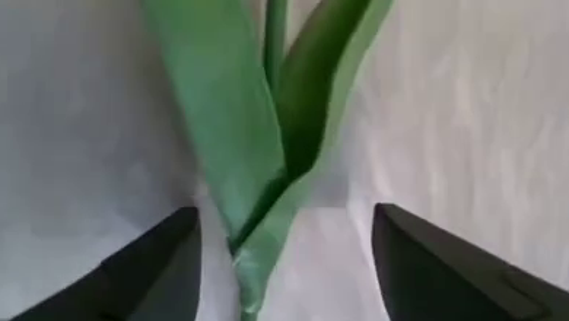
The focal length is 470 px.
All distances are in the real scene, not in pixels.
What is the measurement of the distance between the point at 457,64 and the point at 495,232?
5.4 centimetres

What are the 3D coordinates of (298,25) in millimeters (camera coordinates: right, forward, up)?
(3, 104, 29)

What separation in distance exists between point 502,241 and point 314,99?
0.265 ft

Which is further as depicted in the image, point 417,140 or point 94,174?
point 417,140

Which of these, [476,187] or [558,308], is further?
[476,187]

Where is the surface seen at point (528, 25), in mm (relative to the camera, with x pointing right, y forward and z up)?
(61, 124, 34)

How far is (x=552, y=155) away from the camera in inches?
5.55

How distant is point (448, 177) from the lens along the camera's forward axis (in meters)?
0.13

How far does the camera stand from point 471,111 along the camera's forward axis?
0.13 m

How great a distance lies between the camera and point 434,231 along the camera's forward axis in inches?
3.67

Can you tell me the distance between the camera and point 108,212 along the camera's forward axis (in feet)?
0.34

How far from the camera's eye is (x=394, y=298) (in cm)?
9.6

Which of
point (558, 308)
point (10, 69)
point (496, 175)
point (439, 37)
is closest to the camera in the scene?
point (558, 308)

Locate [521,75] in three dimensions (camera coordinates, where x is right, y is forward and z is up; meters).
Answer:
(0.061, 0.128, 0.022)

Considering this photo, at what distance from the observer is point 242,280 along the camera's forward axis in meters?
0.11

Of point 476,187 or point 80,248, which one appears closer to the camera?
point 80,248

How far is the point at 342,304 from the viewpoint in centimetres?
13.4

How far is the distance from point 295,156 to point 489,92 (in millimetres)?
57

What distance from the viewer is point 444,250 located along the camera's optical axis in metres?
0.08

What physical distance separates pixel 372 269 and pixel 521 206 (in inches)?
1.90

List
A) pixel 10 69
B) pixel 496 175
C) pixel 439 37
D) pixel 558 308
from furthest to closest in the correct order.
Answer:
pixel 496 175 → pixel 439 37 → pixel 10 69 → pixel 558 308

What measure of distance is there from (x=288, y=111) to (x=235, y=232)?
2.9cm

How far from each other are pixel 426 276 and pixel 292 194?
3.4 cm
